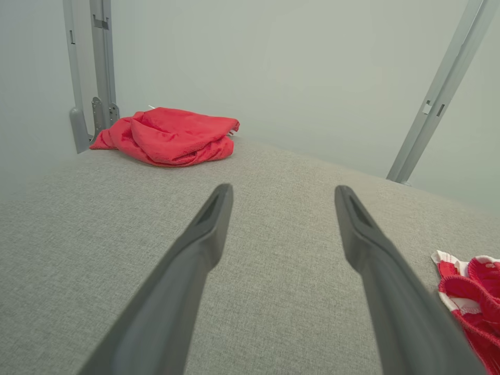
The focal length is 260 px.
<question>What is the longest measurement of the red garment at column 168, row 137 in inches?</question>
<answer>Approx. 7.5 inches</answer>
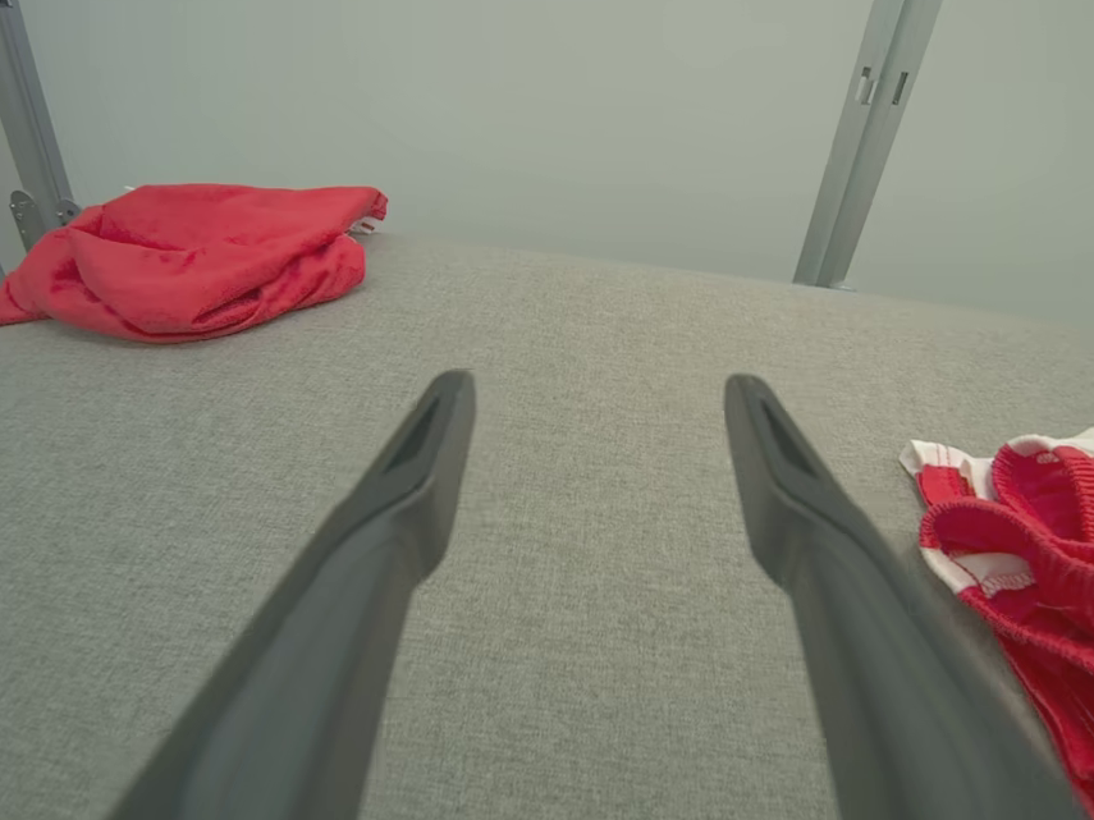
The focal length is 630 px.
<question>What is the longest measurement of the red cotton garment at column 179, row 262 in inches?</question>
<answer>Approx. 7.5 inches</answer>
